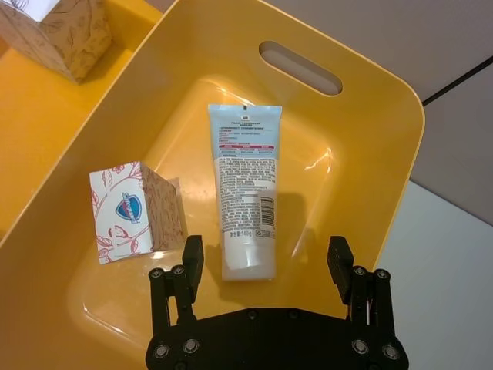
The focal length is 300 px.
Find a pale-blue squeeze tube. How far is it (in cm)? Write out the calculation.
Position in the image: (245, 186)
Endpoints: (245, 105), (245, 280)
Size in the image = 280 - 105 = 175 px
Physical size: about 14.7 cm
Depth = focal length * physical size / size in the image = 300 * 14.7 / 175 = 25.2 cm
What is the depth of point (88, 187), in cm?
22.5
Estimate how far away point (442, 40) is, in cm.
18.1
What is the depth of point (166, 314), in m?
0.128
